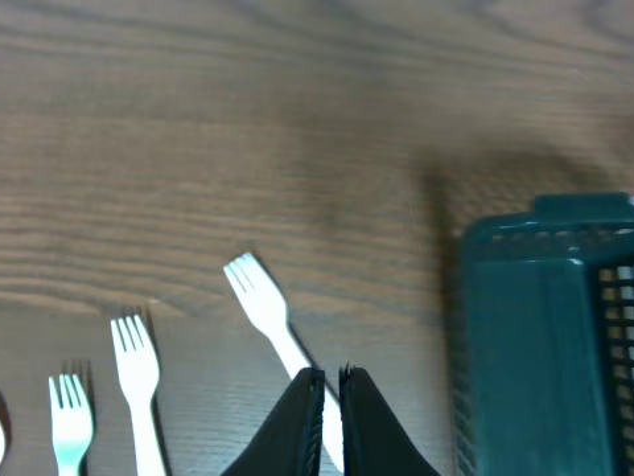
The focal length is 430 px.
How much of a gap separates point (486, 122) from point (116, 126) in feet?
0.902

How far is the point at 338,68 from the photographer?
0.325 meters

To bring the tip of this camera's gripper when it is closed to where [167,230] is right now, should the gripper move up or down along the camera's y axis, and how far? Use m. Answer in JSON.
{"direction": "up", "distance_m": 0.039}

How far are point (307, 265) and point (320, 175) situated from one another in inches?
2.59

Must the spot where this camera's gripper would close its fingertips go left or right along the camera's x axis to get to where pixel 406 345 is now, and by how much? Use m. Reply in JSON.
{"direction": "right", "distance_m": 0.060}

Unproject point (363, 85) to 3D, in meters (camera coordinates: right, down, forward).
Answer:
(0.035, -0.115, 0.323)

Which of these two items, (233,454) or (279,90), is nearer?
(233,454)

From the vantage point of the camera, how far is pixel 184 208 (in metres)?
0.309

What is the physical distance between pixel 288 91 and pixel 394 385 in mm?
224

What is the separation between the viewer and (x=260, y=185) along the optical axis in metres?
0.311

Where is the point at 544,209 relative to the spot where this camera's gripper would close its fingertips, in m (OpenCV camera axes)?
(0.119, -0.049, 0.128)

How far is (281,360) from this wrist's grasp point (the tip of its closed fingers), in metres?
0.204

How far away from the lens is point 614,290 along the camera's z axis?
27.2cm

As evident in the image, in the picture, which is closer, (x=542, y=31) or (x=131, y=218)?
(x=131, y=218)

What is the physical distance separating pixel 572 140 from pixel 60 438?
41.4 cm

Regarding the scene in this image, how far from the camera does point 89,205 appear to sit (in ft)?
1.016

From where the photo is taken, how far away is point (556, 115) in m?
0.318

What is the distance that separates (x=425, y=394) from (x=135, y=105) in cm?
29.4

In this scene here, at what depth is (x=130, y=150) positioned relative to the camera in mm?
316

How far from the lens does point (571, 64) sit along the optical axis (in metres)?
0.325

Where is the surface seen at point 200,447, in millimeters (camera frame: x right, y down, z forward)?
(-77, 138, 283)

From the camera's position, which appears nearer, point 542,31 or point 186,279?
point 186,279

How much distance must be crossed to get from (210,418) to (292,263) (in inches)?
4.58

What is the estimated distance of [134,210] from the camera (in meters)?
0.309

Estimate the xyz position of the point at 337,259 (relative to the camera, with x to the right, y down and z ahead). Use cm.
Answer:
(1.4, 1.5, 30.2)
